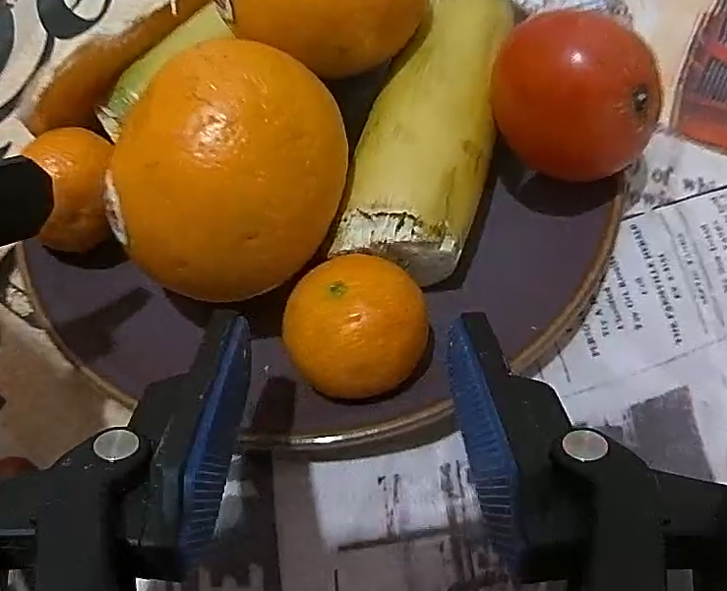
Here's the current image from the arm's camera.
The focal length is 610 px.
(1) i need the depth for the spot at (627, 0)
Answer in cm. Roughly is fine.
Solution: approx. 21 cm
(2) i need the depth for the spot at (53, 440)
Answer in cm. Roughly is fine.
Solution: approx. 16 cm
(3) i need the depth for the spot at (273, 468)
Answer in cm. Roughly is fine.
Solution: approx. 15 cm
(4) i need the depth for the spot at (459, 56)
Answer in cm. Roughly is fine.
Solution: approx. 17 cm
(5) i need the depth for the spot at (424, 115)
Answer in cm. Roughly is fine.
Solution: approx. 16 cm
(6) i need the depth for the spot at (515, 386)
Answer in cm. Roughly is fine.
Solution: approx. 10 cm
